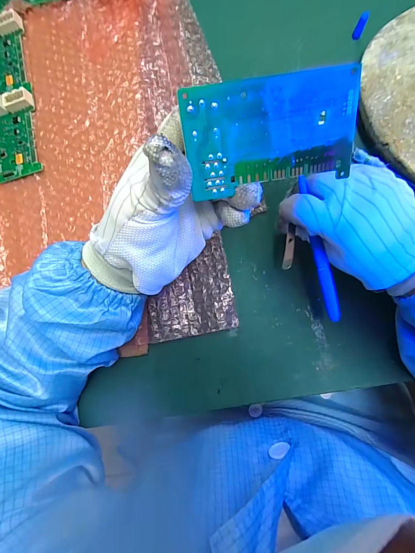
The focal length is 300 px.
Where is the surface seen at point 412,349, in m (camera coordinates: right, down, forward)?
(0.182, 0.065, 0.268)

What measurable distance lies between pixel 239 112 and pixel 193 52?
257mm

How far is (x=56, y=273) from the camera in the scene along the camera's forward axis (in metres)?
0.227

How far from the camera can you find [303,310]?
0.317m

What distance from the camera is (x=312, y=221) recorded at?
239 millimetres

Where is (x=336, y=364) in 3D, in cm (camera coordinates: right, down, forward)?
(13.1, 9.0, 30.7)

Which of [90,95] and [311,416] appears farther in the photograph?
[311,416]

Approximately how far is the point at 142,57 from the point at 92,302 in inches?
11.29

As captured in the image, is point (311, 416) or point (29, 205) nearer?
point (29, 205)

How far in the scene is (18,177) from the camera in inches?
13.43

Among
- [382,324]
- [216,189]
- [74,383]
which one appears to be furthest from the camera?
[382,324]

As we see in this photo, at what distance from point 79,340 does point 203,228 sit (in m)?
0.132

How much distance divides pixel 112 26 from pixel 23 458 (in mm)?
436

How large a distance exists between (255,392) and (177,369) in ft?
0.281

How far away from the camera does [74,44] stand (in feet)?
1.138

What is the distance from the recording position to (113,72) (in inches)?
13.29

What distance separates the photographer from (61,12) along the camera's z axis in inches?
13.89

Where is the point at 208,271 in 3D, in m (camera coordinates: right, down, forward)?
(0.001, -0.005, 0.322)

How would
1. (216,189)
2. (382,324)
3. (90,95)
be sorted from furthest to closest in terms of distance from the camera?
(90,95) > (382,324) > (216,189)

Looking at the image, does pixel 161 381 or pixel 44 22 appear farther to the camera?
pixel 44 22

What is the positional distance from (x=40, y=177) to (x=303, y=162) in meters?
0.293

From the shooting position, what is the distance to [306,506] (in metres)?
0.222

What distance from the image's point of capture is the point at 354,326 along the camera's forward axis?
1.015 feet
